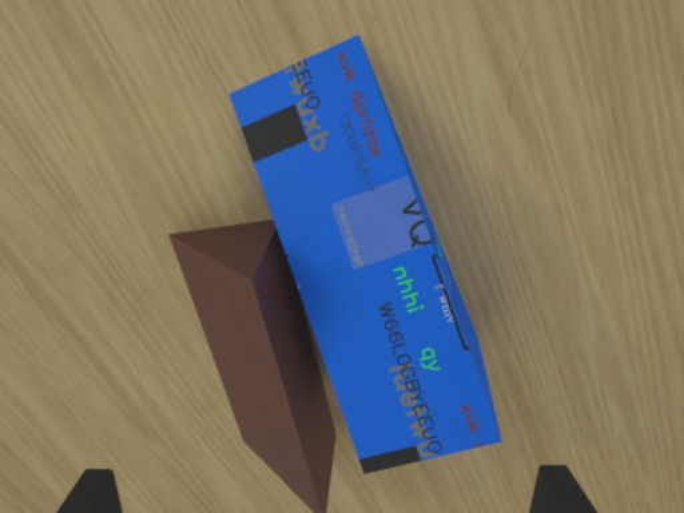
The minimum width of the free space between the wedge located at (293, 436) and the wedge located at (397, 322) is 4mm.
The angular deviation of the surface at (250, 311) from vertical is 44 deg.
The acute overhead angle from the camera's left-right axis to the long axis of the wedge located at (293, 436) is 79 deg.
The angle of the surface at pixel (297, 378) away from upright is 0 deg.
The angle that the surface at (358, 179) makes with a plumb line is 67 deg.
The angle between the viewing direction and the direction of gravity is 28 deg.
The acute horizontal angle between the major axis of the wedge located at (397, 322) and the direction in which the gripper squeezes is 66 deg.
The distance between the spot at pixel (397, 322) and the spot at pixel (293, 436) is 59mm.
